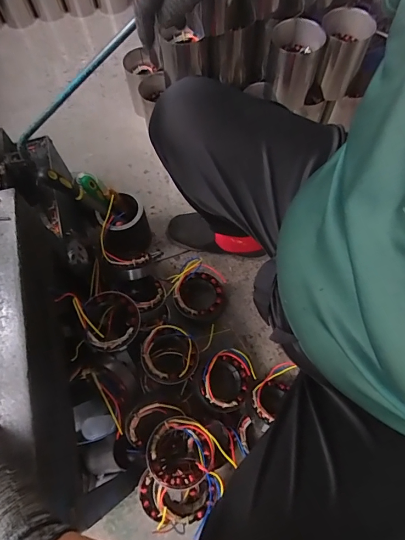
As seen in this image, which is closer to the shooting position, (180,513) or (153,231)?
(180,513)

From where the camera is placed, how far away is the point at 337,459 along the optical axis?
364 millimetres

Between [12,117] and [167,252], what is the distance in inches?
30.04

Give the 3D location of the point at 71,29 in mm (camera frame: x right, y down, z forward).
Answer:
(-510, -935, 1370)

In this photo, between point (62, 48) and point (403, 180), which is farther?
point (62, 48)

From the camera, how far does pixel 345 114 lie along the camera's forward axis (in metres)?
1.003

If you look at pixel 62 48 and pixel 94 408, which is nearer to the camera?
pixel 94 408

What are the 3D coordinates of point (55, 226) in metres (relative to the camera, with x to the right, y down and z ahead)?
(-0.293, -0.087, 0.704)

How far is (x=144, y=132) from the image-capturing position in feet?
3.782

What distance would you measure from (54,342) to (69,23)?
4.344ft

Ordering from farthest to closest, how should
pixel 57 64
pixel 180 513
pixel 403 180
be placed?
pixel 57 64
pixel 180 513
pixel 403 180

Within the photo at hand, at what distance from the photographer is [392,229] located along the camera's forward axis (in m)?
0.295

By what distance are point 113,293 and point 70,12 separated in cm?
133.6

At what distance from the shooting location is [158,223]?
39.23 inches

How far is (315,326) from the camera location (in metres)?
0.370

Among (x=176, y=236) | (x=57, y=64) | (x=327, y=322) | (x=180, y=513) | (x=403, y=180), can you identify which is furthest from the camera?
(x=57, y=64)

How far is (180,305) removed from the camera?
2.644 feet

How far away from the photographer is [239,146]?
0.462m

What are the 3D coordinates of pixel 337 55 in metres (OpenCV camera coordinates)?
(0.328, -0.520, 0.862)

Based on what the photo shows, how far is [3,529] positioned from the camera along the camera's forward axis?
0.260 meters

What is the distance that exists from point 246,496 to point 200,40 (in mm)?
899

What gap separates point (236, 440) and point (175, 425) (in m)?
0.161

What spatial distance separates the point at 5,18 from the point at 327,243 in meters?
1.651
